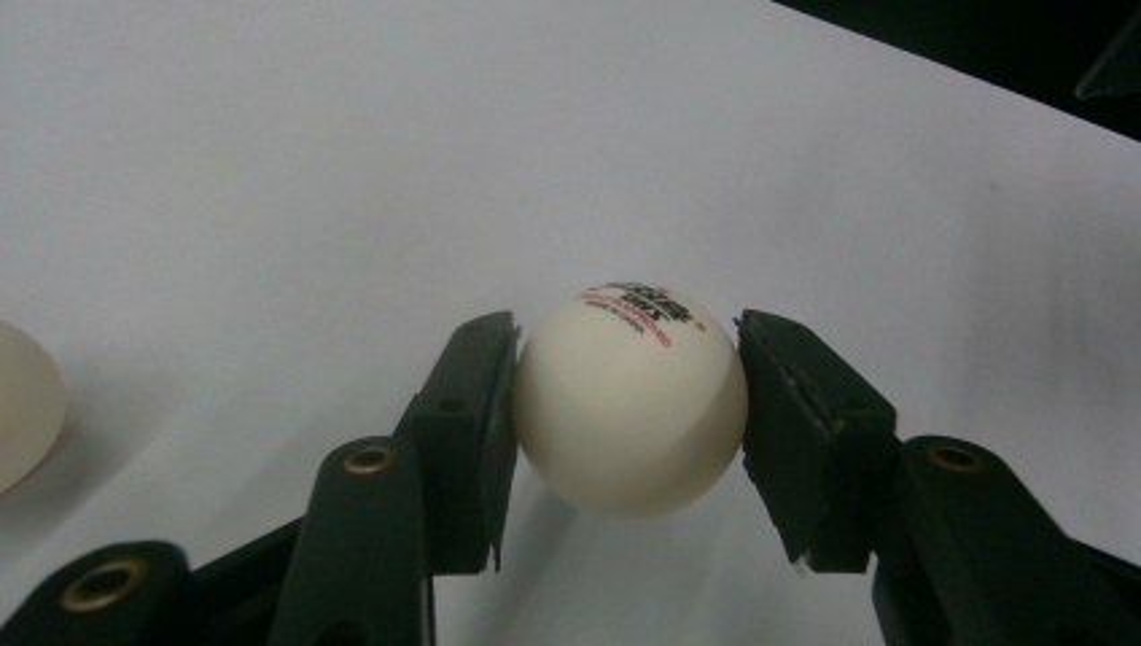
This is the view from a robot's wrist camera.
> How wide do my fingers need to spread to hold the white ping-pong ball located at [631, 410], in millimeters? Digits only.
32
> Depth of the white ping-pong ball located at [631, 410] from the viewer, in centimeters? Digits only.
7.2
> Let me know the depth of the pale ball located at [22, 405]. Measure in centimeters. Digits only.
10.8
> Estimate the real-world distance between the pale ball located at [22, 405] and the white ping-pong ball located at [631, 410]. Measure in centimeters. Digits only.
11.6
